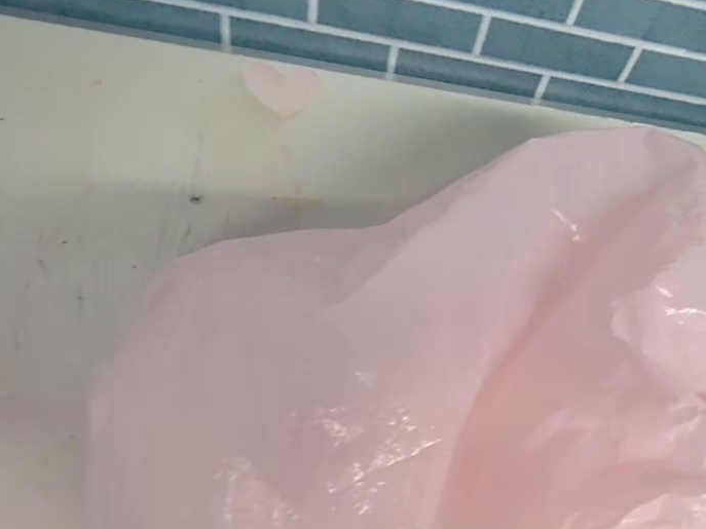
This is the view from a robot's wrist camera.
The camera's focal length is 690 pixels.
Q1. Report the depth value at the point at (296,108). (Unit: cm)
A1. 51.1 centimetres.

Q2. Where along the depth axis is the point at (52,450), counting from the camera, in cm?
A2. 37.2 centimetres.

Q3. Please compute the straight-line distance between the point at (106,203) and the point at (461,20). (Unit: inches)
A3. 11.0 inches.

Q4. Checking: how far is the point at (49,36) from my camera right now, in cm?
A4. 51.8 centimetres.

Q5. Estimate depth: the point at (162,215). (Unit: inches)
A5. 17.8 inches.

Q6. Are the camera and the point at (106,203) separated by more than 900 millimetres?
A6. No.

